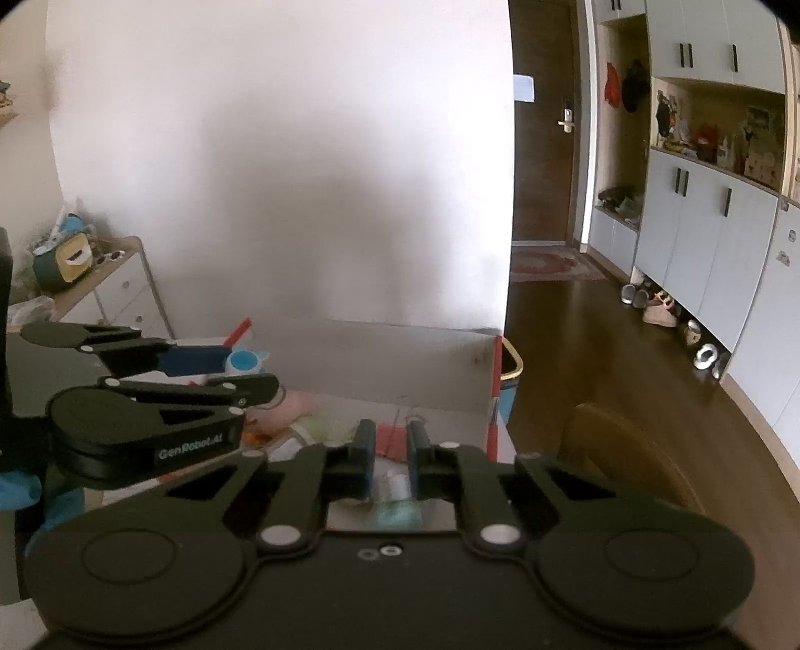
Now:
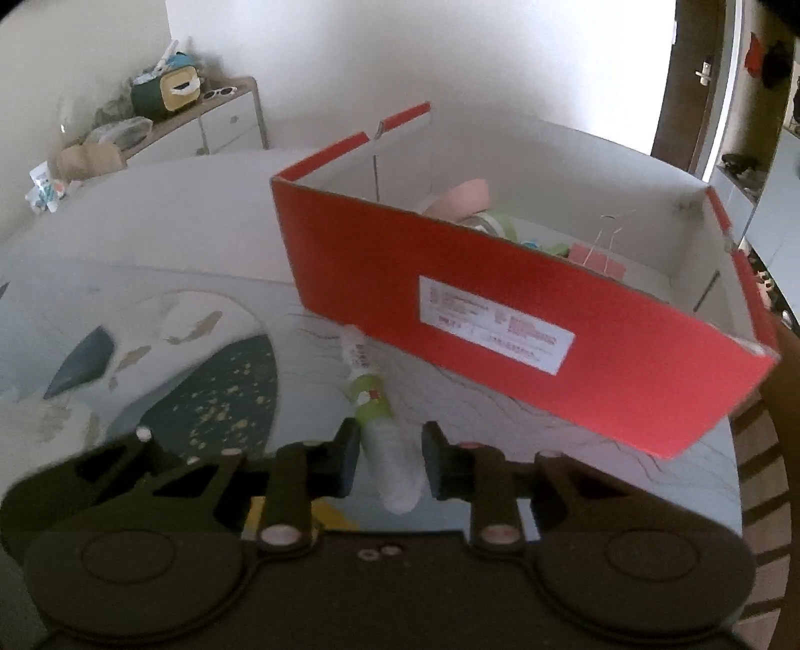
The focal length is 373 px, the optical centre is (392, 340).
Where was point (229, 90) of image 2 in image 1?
[118, 254]
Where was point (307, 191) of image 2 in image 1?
hidden
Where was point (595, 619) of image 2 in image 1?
on the gripper
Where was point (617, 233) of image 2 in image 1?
[427, 394]
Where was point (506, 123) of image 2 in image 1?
[311, 327]
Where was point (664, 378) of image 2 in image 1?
hidden
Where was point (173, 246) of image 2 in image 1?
hidden
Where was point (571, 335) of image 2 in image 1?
hidden
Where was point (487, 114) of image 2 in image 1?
[294, 322]
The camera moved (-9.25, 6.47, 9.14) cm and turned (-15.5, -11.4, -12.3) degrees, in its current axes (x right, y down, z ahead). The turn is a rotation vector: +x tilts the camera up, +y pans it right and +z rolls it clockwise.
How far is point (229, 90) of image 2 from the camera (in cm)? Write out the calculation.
Same point in image 1: (118, 254)
Lens distortion: too large to triangulate
Depth ≈ 87.2 cm
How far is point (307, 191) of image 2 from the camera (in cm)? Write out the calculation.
Same point in image 1: hidden, so can't triangulate
Depth ≈ 17.0 cm
